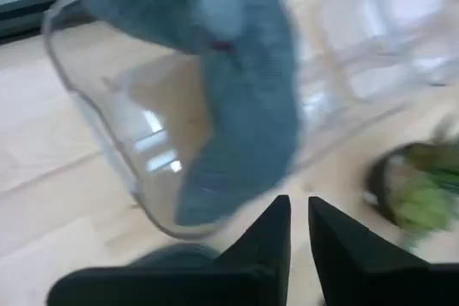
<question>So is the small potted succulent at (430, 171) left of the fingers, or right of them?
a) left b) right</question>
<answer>b</answer>
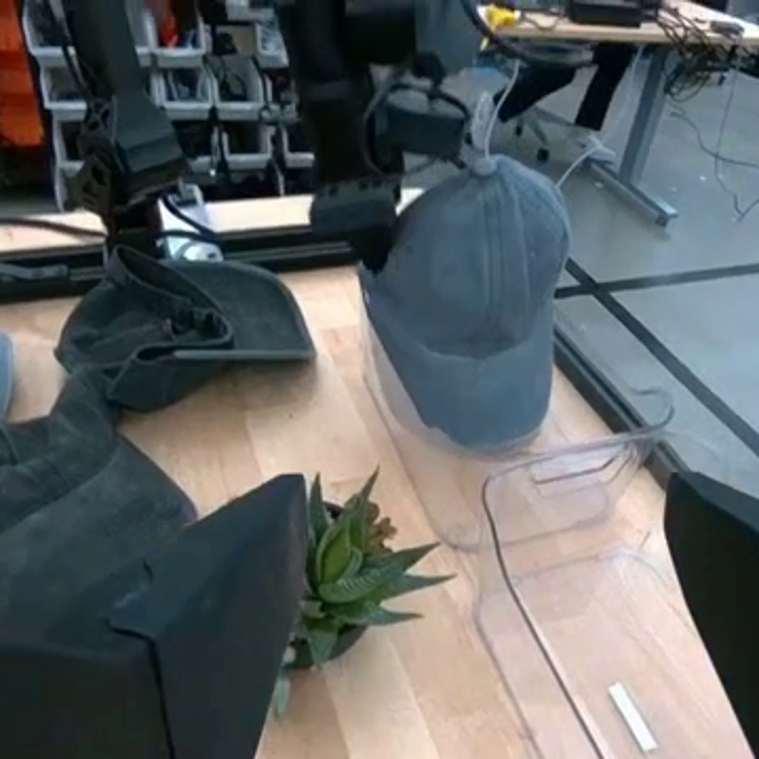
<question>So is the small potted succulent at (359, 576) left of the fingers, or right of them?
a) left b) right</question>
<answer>a</answer>
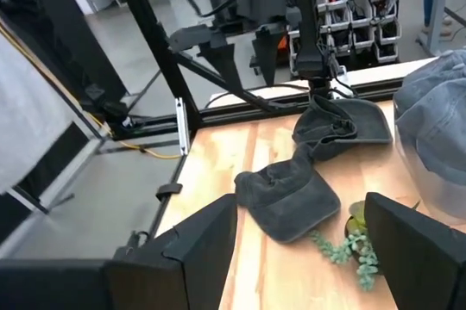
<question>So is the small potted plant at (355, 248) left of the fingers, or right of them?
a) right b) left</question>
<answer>a</answer>
